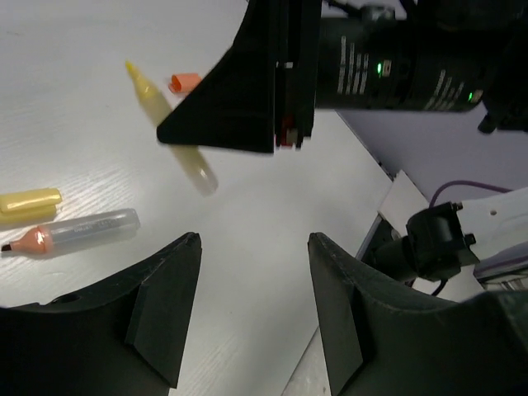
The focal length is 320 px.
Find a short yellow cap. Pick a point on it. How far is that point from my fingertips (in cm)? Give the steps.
Where the fingertips would meet: pixel (253, 238), depth ≈ 14.9 cm
Short yellow cap: pixel (30, 205), depth ≈ 24.8 cm
Ahead = object depth - fingertip depth = 24.8 - 14.9 = 9.9 cm
Right of the fingertips ≈ -17.7 cm
Down from the fingertips ≈ -1.4 cm
Total distance = √(ahead² + right² + down²) = √(9.9² + (-17.7)² + (-1.4)²) = 20.3 cm
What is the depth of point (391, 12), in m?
0.186
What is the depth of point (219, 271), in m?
0.338
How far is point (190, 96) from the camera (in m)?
0.199
